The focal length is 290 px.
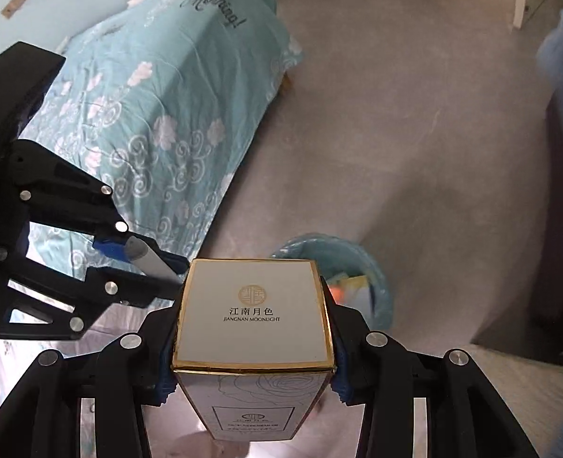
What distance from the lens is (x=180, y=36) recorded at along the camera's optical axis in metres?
0.521

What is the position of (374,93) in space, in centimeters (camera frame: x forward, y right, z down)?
(81.3, 30.6, -42.2)

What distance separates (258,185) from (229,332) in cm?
78.6

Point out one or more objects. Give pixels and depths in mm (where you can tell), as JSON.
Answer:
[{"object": "teal flowered cover", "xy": [173, 105], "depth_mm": 526}, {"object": "white gold-edged carton", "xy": [253, 315], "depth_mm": 88}, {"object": "bin", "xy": [347, 257]}]

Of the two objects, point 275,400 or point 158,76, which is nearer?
point 275,400

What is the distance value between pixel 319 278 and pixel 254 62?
0.740 meters

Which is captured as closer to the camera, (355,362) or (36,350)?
(355,362)

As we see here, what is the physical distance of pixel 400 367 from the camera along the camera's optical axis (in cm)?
6.7

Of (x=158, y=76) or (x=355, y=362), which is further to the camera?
(x=158, y=76)

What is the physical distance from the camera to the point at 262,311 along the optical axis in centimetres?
8.9

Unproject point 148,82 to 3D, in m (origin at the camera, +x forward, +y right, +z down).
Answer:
(0.499, -0.272, -0.304)

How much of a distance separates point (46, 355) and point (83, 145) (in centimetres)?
62.7

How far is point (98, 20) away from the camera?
50.06 inches

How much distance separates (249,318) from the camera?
0.087m

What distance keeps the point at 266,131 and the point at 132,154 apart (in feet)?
1.660

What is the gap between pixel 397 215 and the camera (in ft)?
2.285

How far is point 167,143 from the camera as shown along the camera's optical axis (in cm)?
54.5

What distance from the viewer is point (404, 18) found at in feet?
2.832
